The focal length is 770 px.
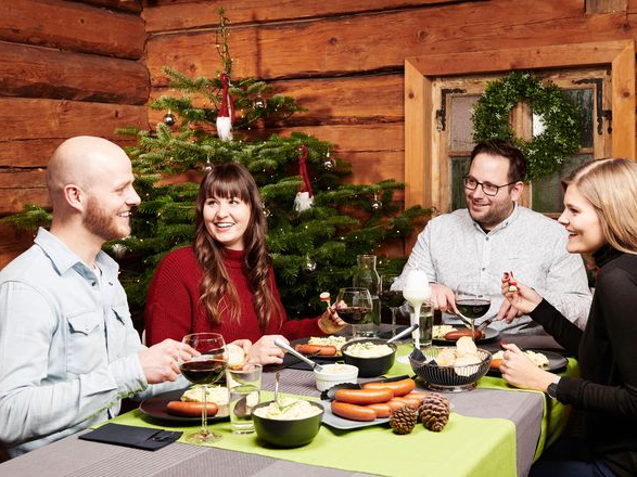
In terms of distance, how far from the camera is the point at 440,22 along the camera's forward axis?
4222 mm

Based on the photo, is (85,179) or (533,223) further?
(533,223)

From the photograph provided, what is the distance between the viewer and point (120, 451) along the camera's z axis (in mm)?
1671

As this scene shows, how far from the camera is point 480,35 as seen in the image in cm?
413

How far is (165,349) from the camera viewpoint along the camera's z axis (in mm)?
1892

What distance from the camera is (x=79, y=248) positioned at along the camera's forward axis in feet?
7.07

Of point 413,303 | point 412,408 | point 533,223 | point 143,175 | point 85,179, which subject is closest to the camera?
point 412,408

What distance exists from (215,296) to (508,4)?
2288mm

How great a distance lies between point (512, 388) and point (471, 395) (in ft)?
0.49

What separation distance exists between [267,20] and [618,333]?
331 cm

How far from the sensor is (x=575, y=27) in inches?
153

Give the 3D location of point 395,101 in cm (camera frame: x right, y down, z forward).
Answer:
(44, -78, 440)

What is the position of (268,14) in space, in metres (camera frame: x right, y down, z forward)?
(-0.30, -1.36, 4.71)

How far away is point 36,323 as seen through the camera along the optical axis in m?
1.89

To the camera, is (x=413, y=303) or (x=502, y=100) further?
(x=502, y=100)

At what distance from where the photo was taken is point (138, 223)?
4315mm

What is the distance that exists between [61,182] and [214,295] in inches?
36.9

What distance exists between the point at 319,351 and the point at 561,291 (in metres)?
1.39

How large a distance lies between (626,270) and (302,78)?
295 centimetres

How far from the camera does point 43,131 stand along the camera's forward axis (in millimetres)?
4396

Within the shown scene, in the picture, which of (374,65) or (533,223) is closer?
(533,223)

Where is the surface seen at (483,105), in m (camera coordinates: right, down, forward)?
(0.90, -0.72, 4.19)

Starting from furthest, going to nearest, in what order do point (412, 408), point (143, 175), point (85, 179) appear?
1. point (143, 175)
2. point (85, 179)
3. point (412, 408)
